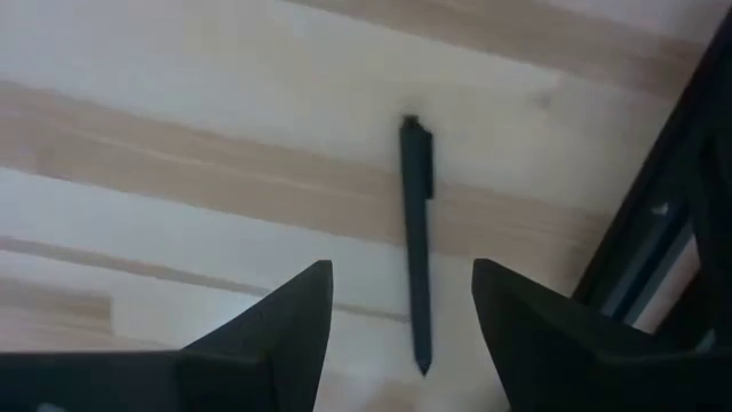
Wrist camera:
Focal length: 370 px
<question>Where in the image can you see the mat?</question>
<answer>Can't see any mat</answer>
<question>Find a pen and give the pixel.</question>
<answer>[416, 239]</answer>
